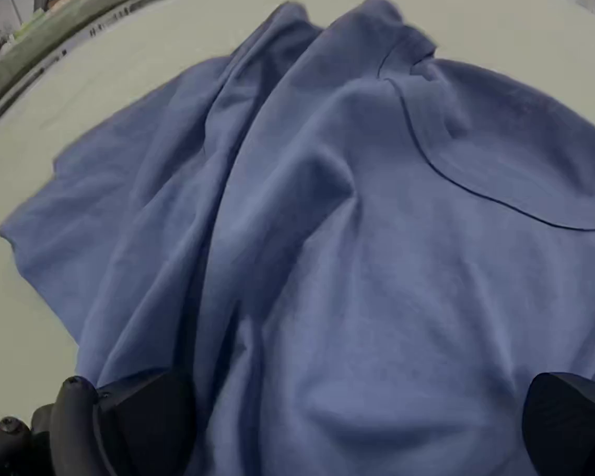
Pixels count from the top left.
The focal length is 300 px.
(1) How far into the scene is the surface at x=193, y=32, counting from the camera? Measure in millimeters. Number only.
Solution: 223
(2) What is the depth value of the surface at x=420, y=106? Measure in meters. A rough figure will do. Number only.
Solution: 0.15
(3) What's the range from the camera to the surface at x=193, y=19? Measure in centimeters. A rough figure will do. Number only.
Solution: 25
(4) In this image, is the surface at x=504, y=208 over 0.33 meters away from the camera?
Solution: no
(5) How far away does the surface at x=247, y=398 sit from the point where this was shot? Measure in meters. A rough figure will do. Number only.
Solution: 0.12
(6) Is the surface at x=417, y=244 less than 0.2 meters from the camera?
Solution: yes
